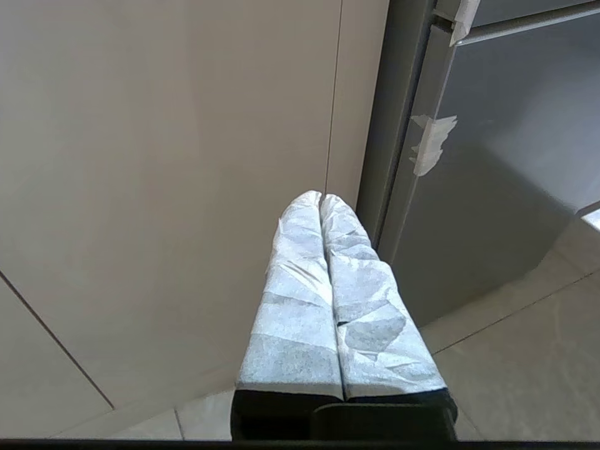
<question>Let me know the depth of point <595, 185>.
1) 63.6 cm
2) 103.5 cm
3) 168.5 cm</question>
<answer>2</answer>
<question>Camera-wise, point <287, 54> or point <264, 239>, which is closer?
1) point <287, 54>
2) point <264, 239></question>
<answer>1</answer>
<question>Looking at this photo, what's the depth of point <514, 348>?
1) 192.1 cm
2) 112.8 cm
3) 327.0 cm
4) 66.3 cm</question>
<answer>2</answer>
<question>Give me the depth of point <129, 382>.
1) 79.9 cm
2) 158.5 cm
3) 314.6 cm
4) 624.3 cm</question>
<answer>1</answer>
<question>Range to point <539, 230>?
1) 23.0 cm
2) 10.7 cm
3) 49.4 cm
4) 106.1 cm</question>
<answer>4</answer>
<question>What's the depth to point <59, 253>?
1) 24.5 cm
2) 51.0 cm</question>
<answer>2</answer>
